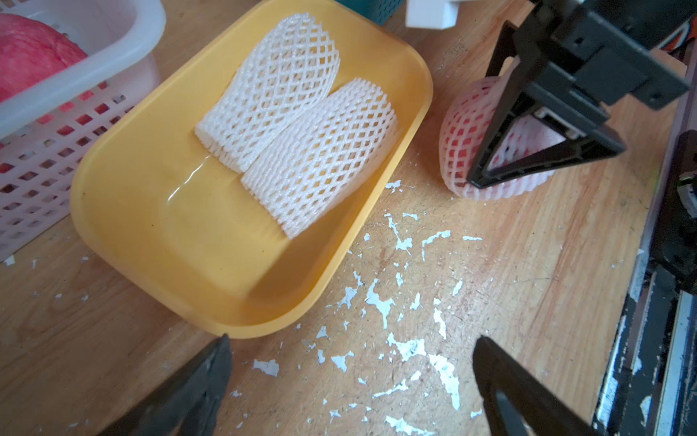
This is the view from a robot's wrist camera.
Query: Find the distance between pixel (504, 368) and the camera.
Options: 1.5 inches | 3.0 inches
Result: 3.0 inches
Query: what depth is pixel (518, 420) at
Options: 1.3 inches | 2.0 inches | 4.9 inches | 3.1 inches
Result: 3.1 inches
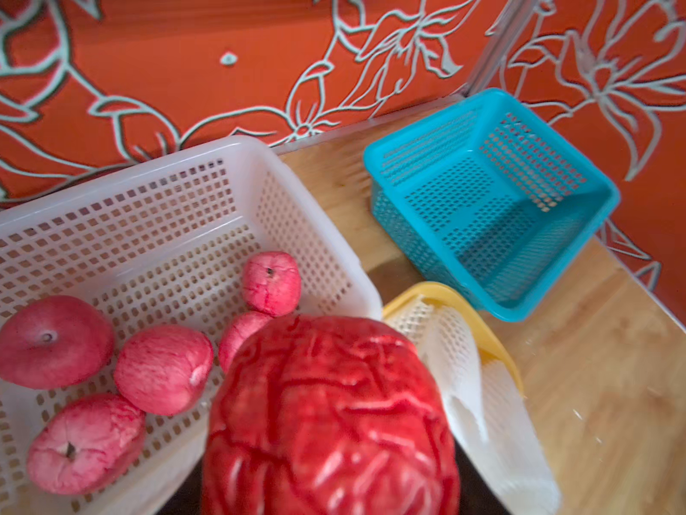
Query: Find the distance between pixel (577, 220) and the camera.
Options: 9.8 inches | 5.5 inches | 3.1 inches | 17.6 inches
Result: 17.6 inches
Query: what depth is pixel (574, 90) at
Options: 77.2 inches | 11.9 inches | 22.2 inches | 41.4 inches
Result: 22.2 inches
